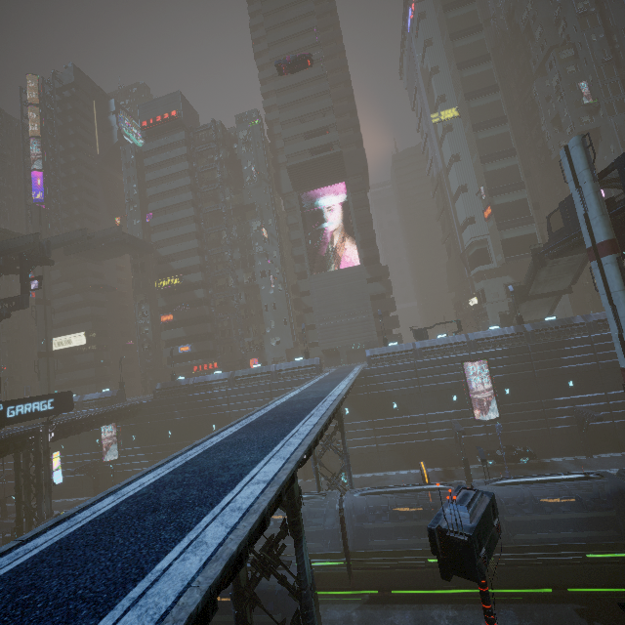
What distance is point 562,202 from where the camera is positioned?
27484 mm

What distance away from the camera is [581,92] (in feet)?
160

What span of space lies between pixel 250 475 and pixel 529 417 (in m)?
36.4

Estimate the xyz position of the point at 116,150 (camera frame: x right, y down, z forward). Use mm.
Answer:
(-44094, -36397, 70375)

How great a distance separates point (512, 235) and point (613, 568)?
46195 millimetres

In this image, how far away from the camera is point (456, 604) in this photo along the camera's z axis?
60.3 ft

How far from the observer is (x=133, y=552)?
5004 mm

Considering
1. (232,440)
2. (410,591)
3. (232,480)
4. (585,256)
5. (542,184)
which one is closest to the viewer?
(232,480)

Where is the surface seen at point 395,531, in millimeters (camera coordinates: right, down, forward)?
(5749, 15095, 21516)

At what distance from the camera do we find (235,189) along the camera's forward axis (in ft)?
200

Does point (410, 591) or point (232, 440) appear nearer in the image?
point (232, 440)

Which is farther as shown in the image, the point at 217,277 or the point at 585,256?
the point at 217,277

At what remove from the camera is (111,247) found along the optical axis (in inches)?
2130

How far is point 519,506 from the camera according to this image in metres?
19.5

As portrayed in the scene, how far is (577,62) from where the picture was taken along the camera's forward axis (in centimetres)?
5006

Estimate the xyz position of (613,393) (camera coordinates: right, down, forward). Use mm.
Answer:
(30835, 8246, 31984)

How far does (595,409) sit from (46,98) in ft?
349

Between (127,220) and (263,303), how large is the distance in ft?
104

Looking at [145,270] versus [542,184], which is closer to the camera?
[145,270]

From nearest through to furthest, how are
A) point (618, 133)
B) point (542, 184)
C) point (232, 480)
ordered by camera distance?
point (232, 480)
point (618, 133)
point (542, 184)

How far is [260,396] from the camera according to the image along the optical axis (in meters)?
39.9

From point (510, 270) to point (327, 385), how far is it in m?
44.9

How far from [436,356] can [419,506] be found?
65.4 ft
